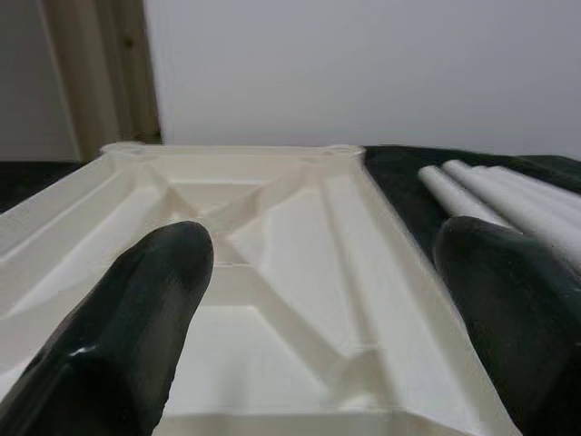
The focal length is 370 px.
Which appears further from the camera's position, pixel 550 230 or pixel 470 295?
pixel 550 230

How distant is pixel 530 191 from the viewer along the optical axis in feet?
1.331

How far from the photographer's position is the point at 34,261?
10.15 inches

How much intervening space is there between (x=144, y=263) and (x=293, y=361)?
15.2cm

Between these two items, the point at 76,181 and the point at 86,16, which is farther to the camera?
the point at 86,16

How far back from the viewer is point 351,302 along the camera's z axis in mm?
245

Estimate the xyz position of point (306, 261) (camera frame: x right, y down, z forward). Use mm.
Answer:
(11, 35, 289)

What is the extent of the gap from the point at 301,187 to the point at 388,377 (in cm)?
27.4

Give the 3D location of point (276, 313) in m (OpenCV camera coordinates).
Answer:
(-0.011, 0.063, 0.238)

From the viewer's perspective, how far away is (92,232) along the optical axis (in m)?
0.313

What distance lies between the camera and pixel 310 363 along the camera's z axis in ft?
0.653

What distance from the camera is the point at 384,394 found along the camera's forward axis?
0.545 ft

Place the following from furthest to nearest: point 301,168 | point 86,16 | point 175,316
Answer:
point 86,16, point 301,168, point 175,316

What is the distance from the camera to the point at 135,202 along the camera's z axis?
37.8 centimetres

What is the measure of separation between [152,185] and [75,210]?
96 millimetres

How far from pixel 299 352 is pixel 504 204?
294 millimetres

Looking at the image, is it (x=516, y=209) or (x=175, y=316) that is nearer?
(x=175, y=316)

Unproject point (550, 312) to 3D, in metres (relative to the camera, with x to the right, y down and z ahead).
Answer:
(0.043, 0.016, 0.060)

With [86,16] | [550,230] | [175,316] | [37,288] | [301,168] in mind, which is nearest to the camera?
[175,316]

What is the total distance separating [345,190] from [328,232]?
0.289 feet

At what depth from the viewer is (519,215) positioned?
1.186ft

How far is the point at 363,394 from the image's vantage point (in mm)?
168

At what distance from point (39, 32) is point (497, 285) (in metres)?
1.078
